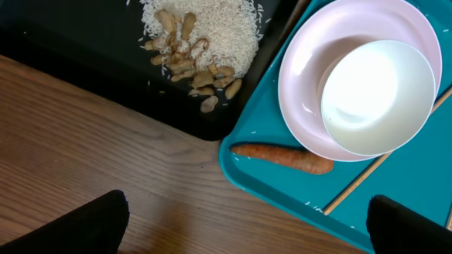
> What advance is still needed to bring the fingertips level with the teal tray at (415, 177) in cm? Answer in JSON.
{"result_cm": 20.1}
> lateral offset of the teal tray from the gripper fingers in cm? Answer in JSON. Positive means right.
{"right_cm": 23.0}
